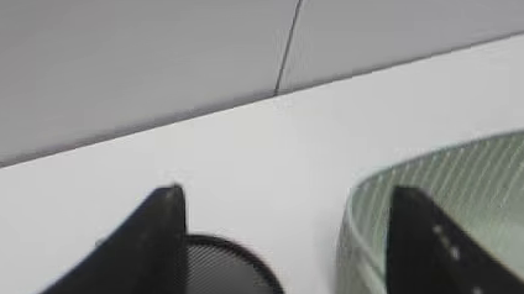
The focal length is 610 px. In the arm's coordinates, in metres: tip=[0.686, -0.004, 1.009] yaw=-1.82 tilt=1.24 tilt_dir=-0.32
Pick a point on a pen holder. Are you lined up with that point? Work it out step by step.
Pen holder: pixel (241, 285)
Where the gripper would land if it went straight down: below the image
Gap right in the image ≈ 0.018 m
Gap up in the image ≈ 0.077 m
Image right, in the arm's axes = (cos(yaw), sin(yaw)) = (cos(-1.82), sin(-1.82)) = (-0.247, -0.969)
Image up, in the arm's axes = (-sin(yaw), cos(yaw)) = (0.969, -0.247)
Move = gap right × image right + gap up × image up = 0.018 × (-0.247, -0.969) + 0.077 × (0.969, -0.247) = (0.070, -0.036) m
Goal = tip + move = (0.686, -0.004) + (0.070, -0.036) = (0.756, -0.040) m
Length of the move = √(0.070² + (-0.036)²) = 0.079 m
Lined up (within 0.02 m)? 0.079 ≥ 0.02, so no
